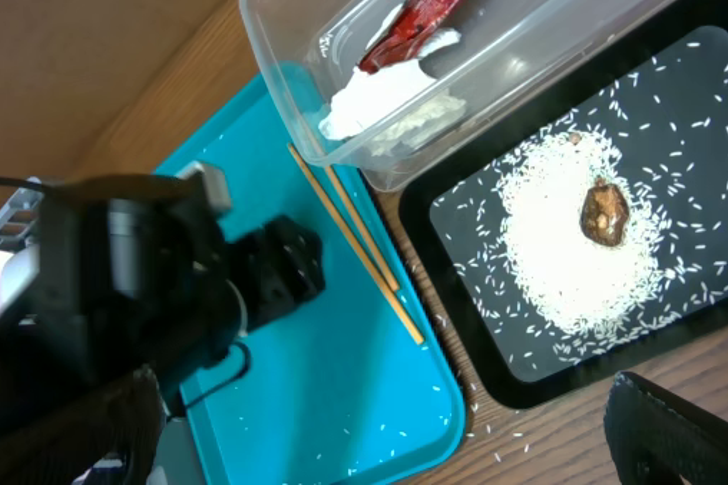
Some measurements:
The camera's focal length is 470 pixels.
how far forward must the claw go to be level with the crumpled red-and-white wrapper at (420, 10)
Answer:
13.5 in ahead.
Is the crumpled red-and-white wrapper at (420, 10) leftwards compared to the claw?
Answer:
no
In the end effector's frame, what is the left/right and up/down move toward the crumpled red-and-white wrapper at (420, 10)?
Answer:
It's 1.2 in to the right and 2.9 in up in the gripper's frame.
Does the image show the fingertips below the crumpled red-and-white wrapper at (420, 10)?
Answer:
Yes.
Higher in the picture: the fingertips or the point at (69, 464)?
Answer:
In the picture, the fingertips appear higher than the point at (69, 464).
